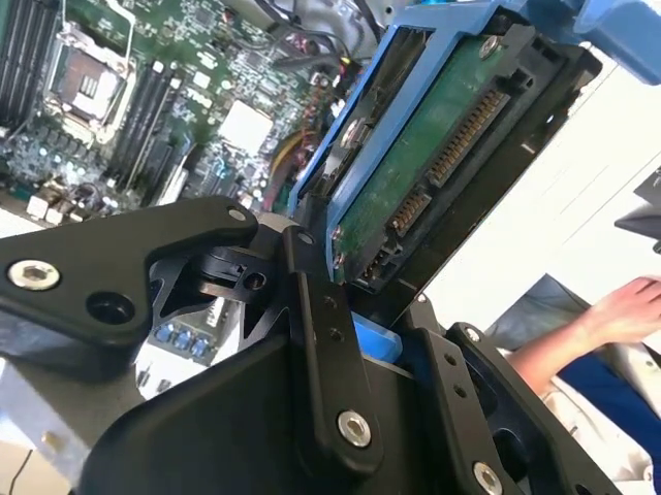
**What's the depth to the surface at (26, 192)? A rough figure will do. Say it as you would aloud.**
Forty-eight centimetres

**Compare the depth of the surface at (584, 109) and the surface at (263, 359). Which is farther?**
The surface at (584, 109)

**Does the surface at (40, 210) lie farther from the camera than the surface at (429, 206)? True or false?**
True

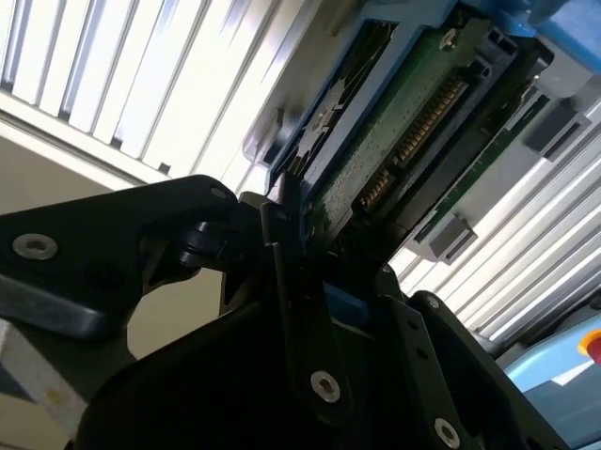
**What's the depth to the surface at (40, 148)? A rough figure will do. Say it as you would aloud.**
Thirty centimetres

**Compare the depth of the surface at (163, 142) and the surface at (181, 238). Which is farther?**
The surface at (163, 142)

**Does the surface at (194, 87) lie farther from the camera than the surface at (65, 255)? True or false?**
True

